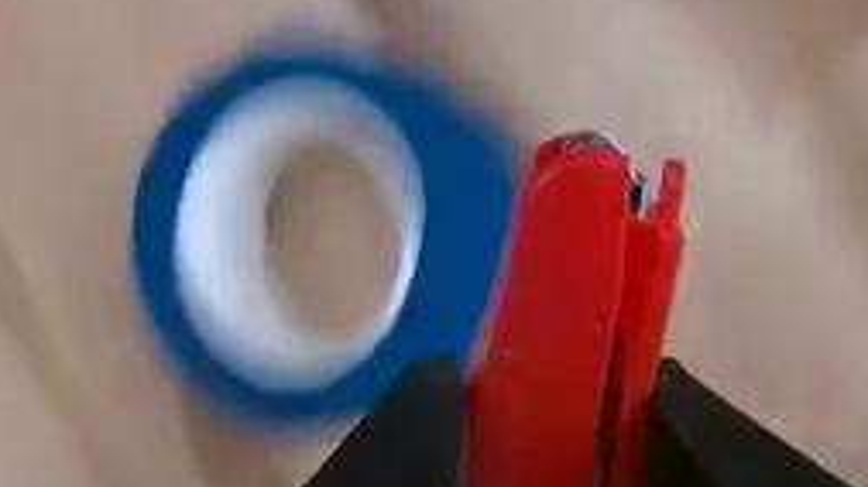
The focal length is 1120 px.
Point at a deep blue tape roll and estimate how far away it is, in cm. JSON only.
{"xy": [303, 94], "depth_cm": 17.4}
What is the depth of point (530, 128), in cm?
18.4
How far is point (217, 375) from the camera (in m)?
0.178
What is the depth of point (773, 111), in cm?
17.0
